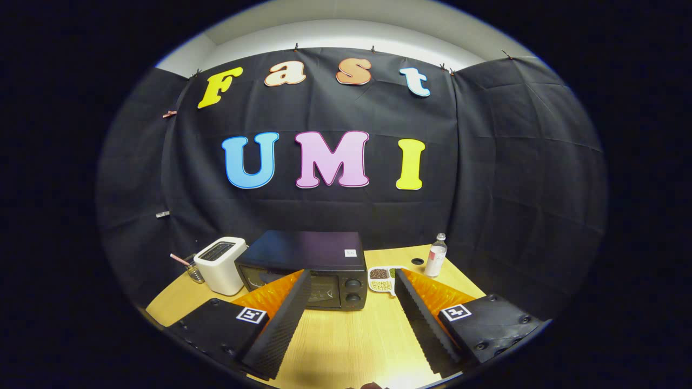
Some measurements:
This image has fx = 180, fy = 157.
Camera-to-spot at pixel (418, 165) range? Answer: 0.967 m
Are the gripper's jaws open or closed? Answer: Open
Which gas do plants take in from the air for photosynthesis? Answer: Carbon dioxide
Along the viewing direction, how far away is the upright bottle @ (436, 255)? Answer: 0.519 m
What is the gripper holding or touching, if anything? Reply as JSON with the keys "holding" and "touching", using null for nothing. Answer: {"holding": null, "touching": null}
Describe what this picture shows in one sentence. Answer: A fisheye view shows a gripper in front of a wooden table with a black oven, a white toaster, a divided tray and a bottle, with colourful letters on a black curtain behind.
